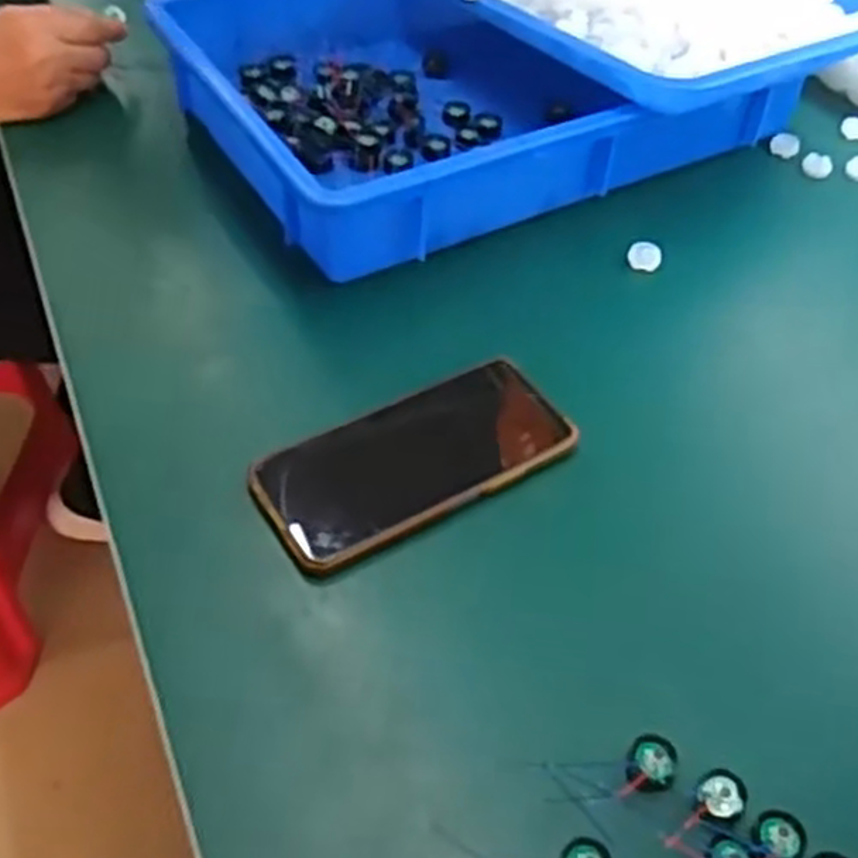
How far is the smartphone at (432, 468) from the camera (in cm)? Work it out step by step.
Edges: (271, 529), (544, 395)
True size across the line of sight ≈ 15.8 cm
Size in pixels = √((544 - 271)² + (529 - 395)²) = 304 px
Focal length ≈ 1020 px
Distance = focal length · true size / size in pixels = 1020 · 15.8 / 304 = 53.0 cm
